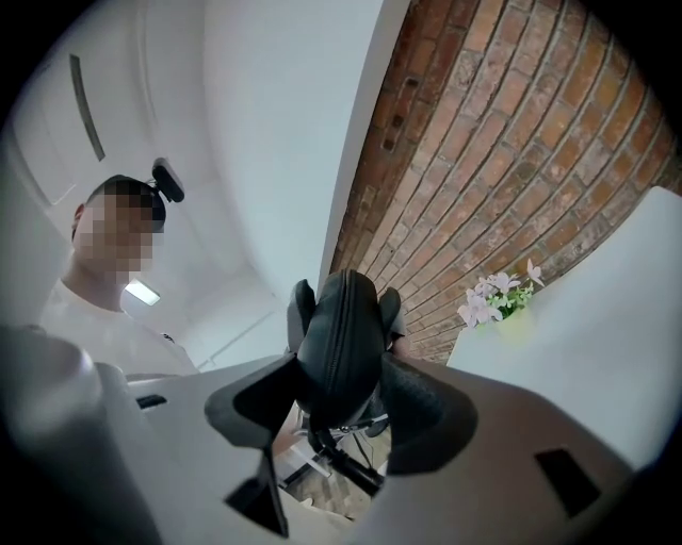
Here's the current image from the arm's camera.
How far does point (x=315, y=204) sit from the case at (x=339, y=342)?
58.3 cm.
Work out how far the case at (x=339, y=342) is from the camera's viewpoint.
9.5 cm.
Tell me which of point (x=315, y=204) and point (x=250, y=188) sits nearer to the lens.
Point (x=315, y=204).
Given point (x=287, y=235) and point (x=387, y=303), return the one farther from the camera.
Point (x=287, y=235).
